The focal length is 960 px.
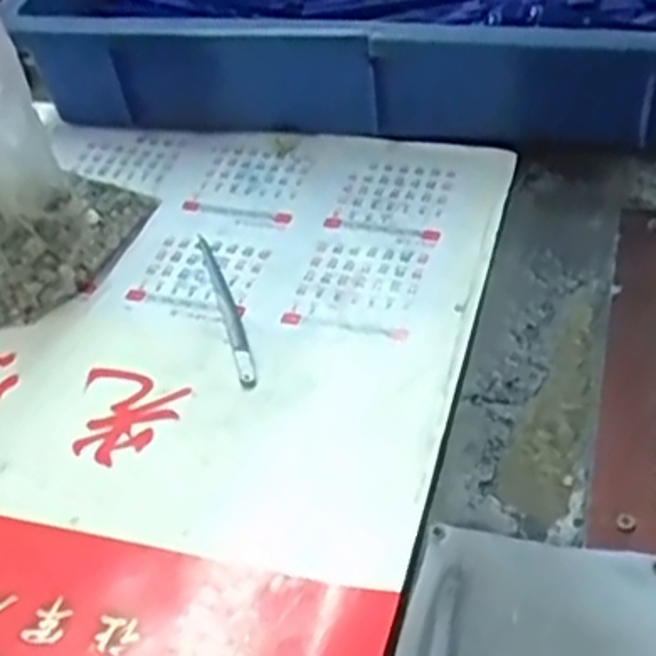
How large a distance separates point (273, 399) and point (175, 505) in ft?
0.211

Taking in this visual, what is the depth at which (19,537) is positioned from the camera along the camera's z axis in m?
0.398

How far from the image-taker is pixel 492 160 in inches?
21.09

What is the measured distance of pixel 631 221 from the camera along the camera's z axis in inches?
19.16

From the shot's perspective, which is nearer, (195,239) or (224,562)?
(224,562)

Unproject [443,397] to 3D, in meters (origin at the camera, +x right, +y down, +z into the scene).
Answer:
(0.050, 0.030, 0.417)

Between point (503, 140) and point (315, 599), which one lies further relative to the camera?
point (503, 140)

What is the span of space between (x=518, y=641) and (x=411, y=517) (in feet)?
0.218

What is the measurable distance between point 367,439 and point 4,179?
213 mm

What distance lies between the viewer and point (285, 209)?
525 mm

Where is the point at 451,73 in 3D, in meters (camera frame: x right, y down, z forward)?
(0.065, -0.134, 0.501)

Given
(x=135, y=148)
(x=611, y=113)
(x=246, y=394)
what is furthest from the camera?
(x=135, y=148)

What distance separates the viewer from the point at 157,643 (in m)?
0.360

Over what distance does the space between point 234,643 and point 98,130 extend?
34.5 cm

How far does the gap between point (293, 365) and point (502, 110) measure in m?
0.188

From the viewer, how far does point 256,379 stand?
442mm

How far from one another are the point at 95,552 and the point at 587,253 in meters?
0.270

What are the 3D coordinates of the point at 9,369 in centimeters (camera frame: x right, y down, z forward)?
(-14.9, 1.9, 46.3)

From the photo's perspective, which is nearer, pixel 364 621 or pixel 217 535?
pixel 364 621

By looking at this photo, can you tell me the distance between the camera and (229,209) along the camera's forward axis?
53.1 centimetres

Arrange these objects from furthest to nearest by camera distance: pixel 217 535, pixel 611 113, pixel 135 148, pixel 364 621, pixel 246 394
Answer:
pixel 135 148 → pixel 611 113 → pixel 246 394 → pixel 217 535 → pixel 364 621

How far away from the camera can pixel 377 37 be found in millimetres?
493

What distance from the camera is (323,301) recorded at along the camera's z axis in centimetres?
47.3
